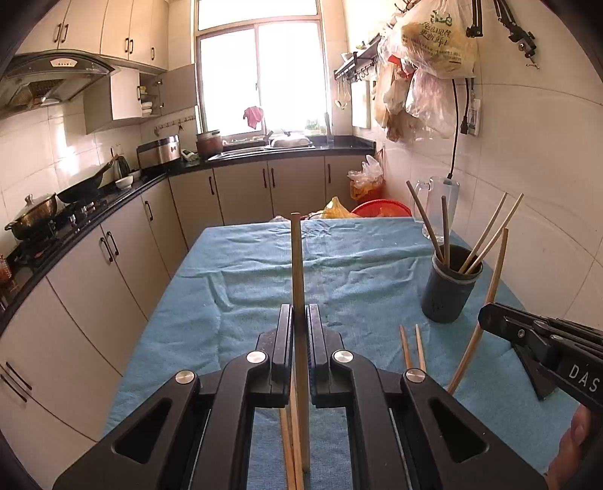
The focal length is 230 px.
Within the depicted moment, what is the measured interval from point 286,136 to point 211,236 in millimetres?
1268

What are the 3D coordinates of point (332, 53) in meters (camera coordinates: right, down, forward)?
(0.282, -1.679, 1.416)

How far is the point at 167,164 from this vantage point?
55.23 inches

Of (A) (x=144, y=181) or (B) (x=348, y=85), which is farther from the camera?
(B) (x=348, y=85)

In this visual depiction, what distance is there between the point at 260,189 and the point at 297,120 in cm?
82.7

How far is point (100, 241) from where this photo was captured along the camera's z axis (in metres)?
0.75

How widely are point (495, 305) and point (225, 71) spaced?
2.31 metres

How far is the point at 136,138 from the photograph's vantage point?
5.153ft

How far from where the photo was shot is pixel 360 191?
1293 mm

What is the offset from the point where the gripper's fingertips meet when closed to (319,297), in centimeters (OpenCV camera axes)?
(3.4, 4.2, 25.0)

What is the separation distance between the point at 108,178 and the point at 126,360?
1308 mm

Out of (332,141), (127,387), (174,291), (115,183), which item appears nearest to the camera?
(127,387)

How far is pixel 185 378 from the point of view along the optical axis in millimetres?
65

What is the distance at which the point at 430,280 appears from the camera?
309 mm

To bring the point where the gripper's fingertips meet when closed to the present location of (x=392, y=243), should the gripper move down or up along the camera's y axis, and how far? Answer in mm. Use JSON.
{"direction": "up", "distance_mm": 53}

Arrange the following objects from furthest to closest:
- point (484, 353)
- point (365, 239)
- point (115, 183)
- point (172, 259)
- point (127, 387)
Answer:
point (172, 259) → point (115, 183) → point (365, 239) → point (484, 353) → point (127, 387)

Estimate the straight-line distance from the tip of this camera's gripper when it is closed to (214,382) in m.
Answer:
0.07

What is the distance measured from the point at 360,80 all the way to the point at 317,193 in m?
0.92

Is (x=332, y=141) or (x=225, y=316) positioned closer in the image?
(x=225, y=316)

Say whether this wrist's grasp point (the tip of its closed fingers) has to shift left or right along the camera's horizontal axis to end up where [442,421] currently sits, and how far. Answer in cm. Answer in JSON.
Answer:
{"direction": "right", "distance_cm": 4.4}

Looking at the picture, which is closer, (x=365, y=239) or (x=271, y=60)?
(x=365, y=239)

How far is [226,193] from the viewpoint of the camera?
59.07 inches

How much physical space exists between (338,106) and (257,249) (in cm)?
168.8

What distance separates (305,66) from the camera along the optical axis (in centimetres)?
154.1

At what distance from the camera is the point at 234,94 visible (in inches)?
65.23

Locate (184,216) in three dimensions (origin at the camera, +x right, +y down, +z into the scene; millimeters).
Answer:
(-863, -258, 1565)

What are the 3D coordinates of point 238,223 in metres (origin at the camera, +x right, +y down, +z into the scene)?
(-0.441, -0.198, 1.628)
